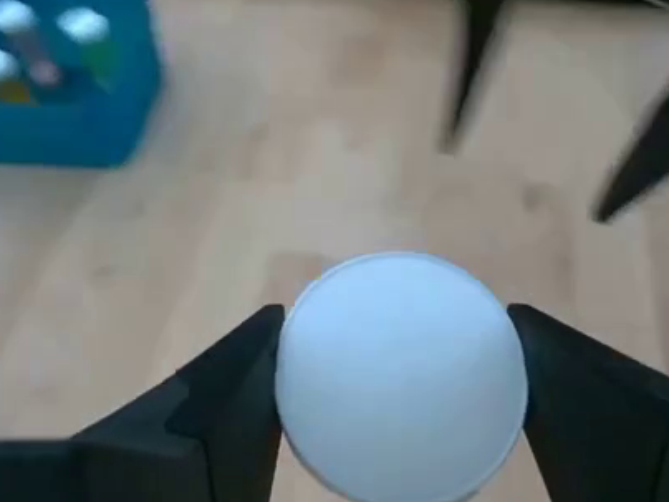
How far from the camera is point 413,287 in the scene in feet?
0.32

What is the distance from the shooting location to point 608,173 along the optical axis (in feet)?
1.16

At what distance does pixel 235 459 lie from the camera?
0.07 metres

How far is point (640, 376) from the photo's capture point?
7.2cm

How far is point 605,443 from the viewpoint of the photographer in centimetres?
7.1

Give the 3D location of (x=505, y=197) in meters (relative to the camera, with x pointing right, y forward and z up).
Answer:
(0.113, 0.349, 0.035)

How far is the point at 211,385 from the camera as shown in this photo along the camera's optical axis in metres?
0.07

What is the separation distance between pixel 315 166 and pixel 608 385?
0.32 metres

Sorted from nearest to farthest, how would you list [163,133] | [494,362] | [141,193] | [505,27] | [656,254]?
[494,362] → [656,254] → [141,193] → [163,133] → [505,27]

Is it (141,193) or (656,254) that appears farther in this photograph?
(141,193)

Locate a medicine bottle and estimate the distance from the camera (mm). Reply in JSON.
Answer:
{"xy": [401, 381], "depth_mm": 92}

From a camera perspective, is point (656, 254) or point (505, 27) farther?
point (505, 27)

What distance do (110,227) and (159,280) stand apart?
0.188ft

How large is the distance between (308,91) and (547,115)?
0.18 m

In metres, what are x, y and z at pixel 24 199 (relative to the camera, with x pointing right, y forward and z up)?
(-0.215, 0.376, 0.036)

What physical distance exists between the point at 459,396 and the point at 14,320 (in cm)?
32.1

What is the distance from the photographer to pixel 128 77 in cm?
36.2

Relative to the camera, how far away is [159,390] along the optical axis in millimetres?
72
